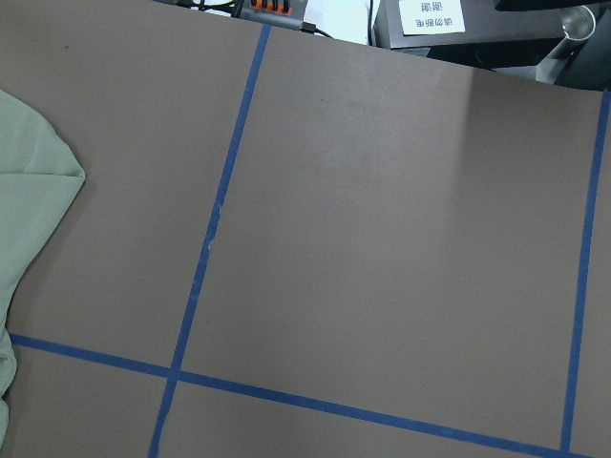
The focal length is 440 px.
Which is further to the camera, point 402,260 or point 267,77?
point 267,77

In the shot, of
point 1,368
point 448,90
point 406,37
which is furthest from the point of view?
point 406,37

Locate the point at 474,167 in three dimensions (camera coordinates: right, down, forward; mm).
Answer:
(187, -67, 491)

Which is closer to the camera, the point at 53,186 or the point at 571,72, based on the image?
the point at 53,186

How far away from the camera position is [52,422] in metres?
0.432

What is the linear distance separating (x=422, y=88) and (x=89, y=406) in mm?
489

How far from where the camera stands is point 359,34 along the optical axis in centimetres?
62.6

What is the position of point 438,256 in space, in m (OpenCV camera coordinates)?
(0.141, 0.031, 0.473)

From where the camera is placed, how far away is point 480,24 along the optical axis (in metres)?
0.560

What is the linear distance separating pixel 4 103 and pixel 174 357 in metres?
0.339

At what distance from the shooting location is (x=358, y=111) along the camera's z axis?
19.64 inches

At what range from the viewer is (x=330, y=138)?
49.2 cm

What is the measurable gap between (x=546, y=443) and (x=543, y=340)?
10.2cm

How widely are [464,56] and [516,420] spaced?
0.442 m

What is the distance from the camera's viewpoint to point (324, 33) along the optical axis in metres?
0.613

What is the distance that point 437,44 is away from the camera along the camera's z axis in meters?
0.554

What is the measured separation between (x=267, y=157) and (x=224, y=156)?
0.155 feet

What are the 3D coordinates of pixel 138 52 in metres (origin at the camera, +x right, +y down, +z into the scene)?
(-0.192, -0.200, 0.504)

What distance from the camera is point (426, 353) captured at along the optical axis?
45.5 centimetres

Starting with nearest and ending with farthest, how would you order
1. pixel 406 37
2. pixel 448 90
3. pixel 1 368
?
pixel 1 368, pixel 448 90, pixel 406 37

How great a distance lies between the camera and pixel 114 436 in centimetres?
43.2

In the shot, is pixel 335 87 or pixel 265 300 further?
pixel 335 87

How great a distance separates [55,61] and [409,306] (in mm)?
478
